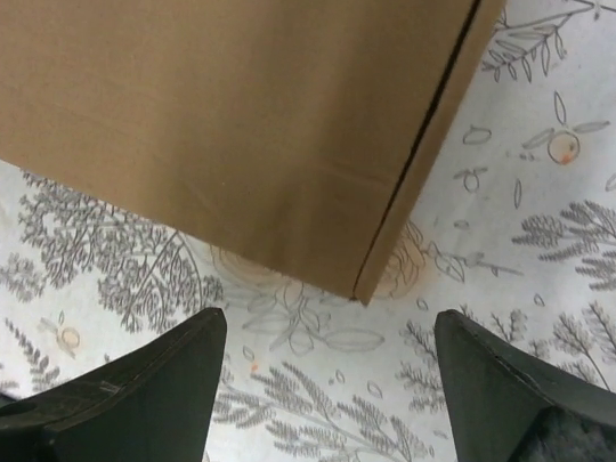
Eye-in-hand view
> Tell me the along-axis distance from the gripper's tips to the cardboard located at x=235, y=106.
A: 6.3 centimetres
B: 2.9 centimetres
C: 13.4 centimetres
B
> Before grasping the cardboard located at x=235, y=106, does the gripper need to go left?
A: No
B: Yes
B
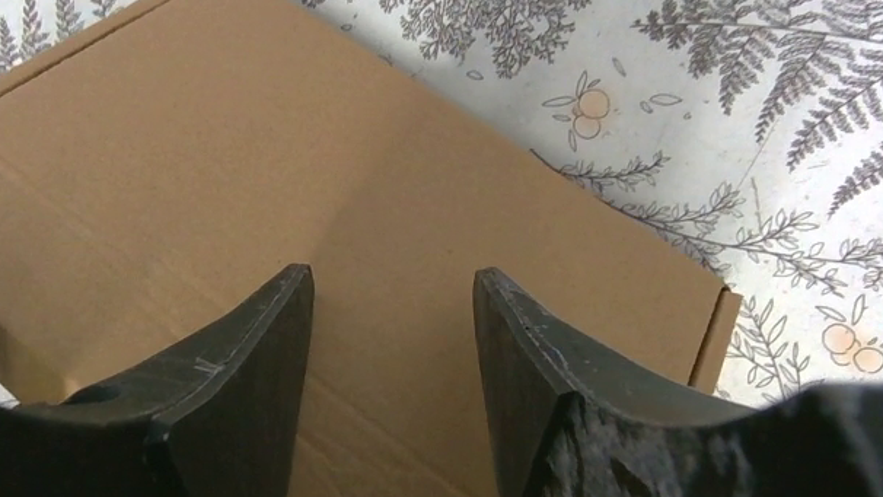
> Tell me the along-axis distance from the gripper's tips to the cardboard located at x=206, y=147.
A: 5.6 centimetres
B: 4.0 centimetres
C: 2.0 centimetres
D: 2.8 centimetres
B
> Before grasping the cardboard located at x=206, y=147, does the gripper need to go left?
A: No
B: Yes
B
